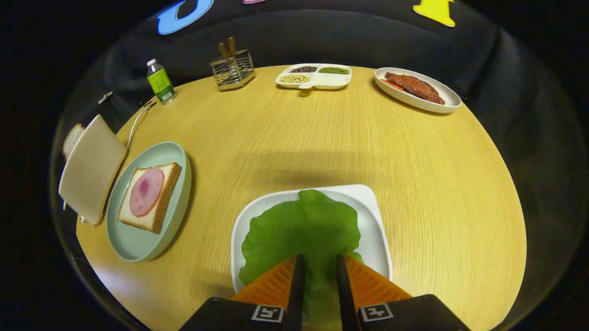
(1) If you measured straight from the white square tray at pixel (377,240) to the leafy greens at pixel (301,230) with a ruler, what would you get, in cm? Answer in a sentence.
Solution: The Euclidean distance from the white square tray at pixel (377,240) to the leafy greens at pixel (301,230) measures 7.3 centimetres.
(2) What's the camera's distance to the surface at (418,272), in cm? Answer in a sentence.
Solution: The surface at (418,272) sits 11.6 centimetres from the camera.
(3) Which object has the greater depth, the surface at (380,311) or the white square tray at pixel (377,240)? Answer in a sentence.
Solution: Measured from the camera, the farther of the surface at (380,311) and the white square tray at pixel (377,240) is the white square tray at pixel (377,240).
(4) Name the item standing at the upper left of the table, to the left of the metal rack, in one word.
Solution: Bottle
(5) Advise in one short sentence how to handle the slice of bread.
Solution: Grip it lightly by its edges and keep it level so the topping doesn't slide off.
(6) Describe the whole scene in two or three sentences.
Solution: A gripper with black and orange fingers reaches over a light wooden table toward a green leaf on a white dish. Around the table are an oval plate with bread and a round pink slice, a small bottle, a metal rack, a divided white dish and a plate of reddish-brown food. The background is dark, with parts of colourful shapes along the top.
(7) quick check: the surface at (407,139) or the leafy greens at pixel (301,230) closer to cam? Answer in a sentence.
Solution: Depth-wise, of the surface at (407,139) and the leafy greens at pixel (301,230), the nearer is the leafy greens at pixel (301,230).
